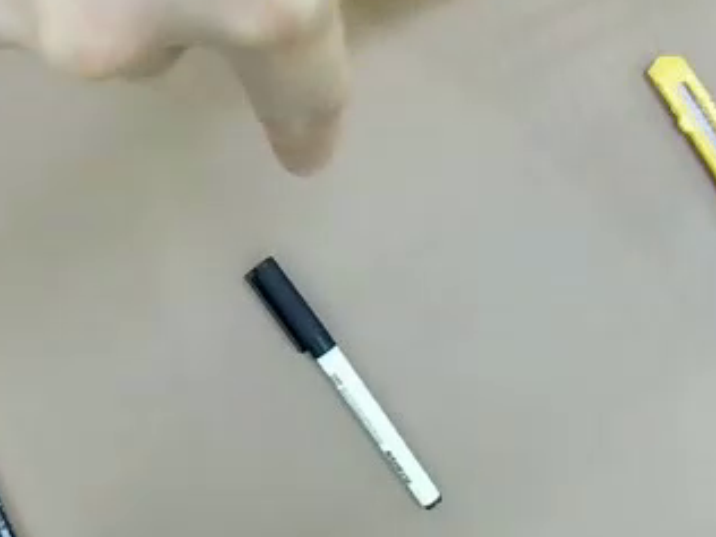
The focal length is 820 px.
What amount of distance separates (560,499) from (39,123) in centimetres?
30.8

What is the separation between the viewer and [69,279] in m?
0.363

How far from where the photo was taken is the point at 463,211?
38.3cm

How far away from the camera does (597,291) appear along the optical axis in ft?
1.272

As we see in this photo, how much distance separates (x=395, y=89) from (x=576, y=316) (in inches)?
5.40

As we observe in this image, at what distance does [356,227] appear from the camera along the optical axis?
0.378 meters

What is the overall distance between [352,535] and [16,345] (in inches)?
7.14

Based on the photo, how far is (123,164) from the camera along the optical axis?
1.212ft

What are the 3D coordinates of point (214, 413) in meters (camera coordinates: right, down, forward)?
(-0.065, 0.066, 0.365)

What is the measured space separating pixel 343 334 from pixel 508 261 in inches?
3.37

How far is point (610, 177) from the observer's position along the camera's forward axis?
0.393 meters

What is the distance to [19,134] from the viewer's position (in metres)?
0.366

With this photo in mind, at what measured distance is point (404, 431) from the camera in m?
0.374

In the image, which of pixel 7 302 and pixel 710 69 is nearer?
pixel 7 302

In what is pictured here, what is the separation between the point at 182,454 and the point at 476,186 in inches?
7.30

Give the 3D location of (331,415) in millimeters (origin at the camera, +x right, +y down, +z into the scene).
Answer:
(-12, 67, 371)

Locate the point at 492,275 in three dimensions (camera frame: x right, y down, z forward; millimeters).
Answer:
(63, 2, 383)

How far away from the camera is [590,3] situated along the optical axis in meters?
0.399

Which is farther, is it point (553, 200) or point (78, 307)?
point (553, 200)

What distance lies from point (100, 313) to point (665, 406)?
277 millimetres
